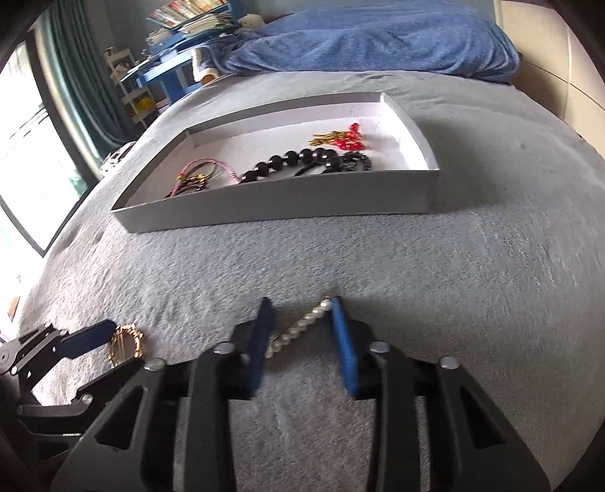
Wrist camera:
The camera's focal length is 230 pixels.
greater camera distance (the grey tray seen at [287, 204], the pearl bar clip seen at [297, 332]):
the grey tray
the surface at [131, 125] or the surface at [354, 407] in front:
the surface at [354, 407]
closest between the surface at [222, 153] and the surface at [364, 197]:
the surface at [364, 197]
the surface at [451, 182] depth estimate:
0.16 metres
deeper object, the surface at [366, 382] vs the surface at [190, 123]:
the surface at [190, 123]
